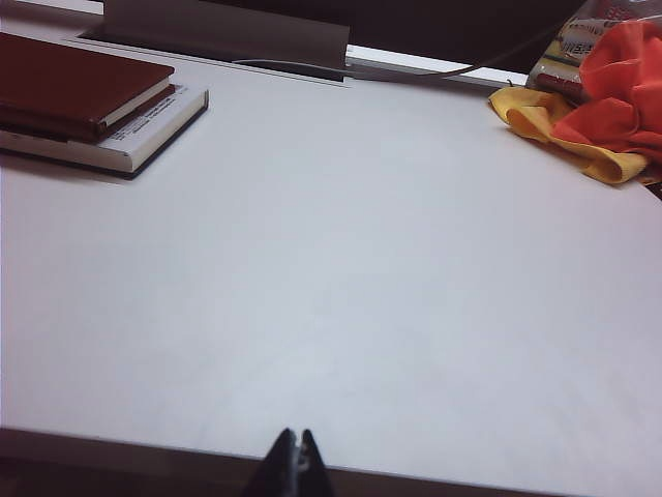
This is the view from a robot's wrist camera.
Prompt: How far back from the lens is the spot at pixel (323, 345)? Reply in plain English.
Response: Around 27 cm.

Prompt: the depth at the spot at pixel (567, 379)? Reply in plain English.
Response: Depth: 28 cm.

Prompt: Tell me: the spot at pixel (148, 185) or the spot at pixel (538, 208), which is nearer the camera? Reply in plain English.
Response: The spot at pixel (148, 185) is the nearer one.

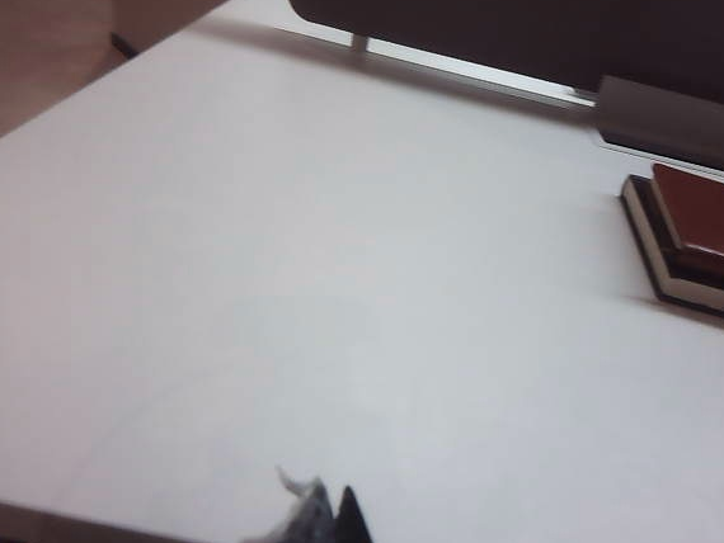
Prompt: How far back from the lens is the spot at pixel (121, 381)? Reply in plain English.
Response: Around 26 cm.

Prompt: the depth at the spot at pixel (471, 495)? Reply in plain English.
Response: Depth: 25 cm.

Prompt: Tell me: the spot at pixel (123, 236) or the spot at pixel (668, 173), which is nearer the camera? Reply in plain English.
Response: The spot at pixel (123, 236) is the nearer one.

